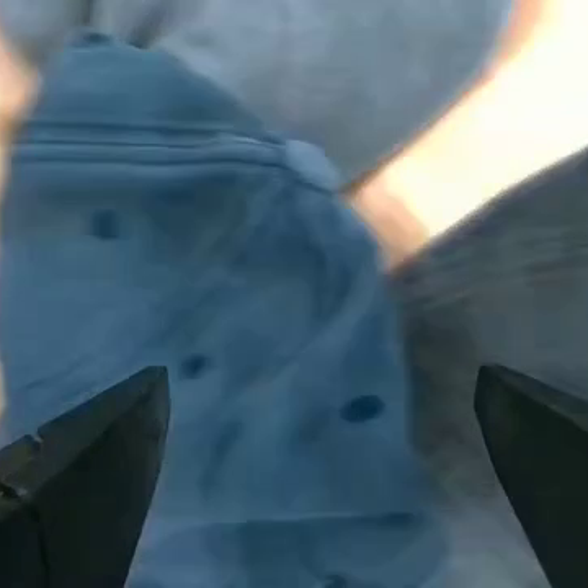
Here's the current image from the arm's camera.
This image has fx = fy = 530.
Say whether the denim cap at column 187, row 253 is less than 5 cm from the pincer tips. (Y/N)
N.

